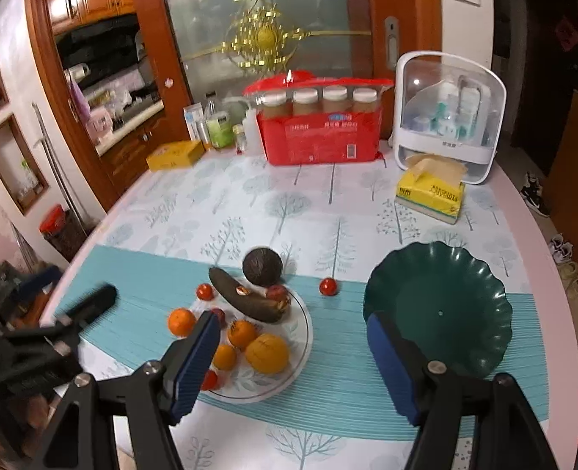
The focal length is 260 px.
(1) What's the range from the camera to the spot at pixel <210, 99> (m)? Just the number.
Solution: 0.652
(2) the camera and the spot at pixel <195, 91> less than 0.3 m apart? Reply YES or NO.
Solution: NO
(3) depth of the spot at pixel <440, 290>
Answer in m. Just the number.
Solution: 0.339
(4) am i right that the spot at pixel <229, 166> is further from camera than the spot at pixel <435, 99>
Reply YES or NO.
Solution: YES
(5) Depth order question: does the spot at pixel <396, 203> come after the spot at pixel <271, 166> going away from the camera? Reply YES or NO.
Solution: NO
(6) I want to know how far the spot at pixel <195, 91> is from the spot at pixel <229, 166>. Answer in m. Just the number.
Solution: 0.335
